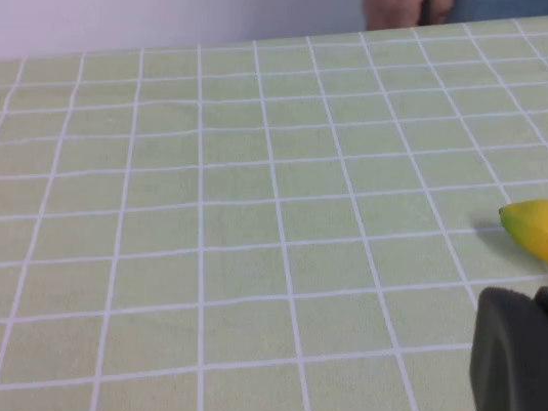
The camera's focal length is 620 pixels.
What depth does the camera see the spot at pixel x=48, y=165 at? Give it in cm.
44

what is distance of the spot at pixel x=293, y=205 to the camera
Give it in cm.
40

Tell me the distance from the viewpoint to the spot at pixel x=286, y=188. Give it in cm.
42

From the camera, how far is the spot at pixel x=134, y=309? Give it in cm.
34

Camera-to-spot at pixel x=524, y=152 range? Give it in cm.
44

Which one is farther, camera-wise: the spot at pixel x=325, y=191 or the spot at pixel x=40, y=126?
spot at pixel x=40, y=126

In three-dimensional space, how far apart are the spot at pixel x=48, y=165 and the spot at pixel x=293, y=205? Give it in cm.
18

